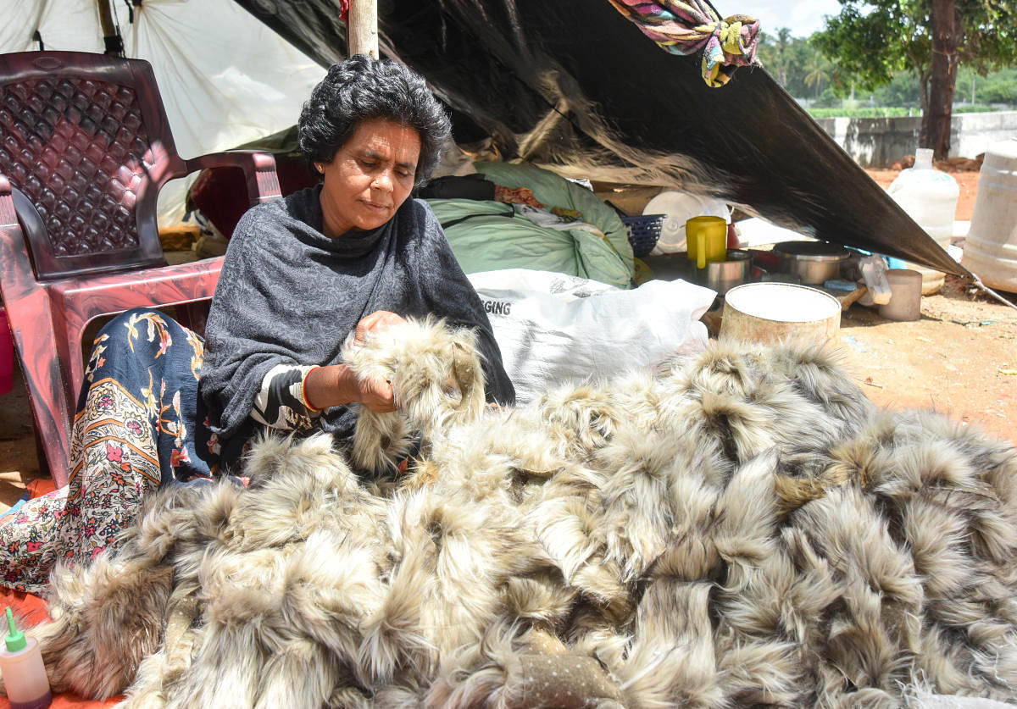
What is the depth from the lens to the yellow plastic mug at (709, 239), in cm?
442.6
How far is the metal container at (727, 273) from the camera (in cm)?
428.9
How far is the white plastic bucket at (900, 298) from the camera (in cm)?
435.5
